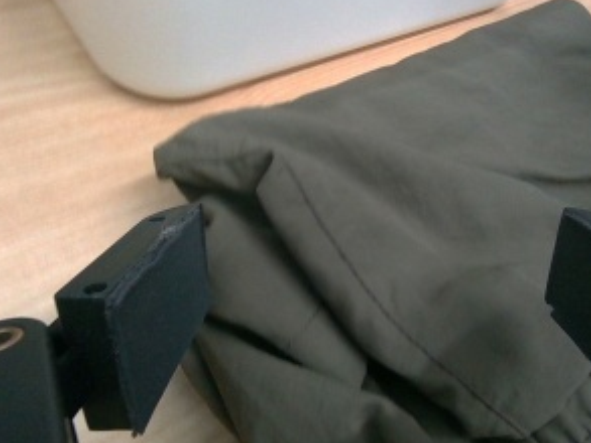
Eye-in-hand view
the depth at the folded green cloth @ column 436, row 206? 0.141 meters.
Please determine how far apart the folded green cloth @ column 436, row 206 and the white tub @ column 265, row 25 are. 0.095 meters.
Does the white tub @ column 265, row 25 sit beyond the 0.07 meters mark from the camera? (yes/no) Yes.
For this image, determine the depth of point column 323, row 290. 0.113 meters.
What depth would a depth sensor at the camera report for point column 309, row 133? 0.140 meters.
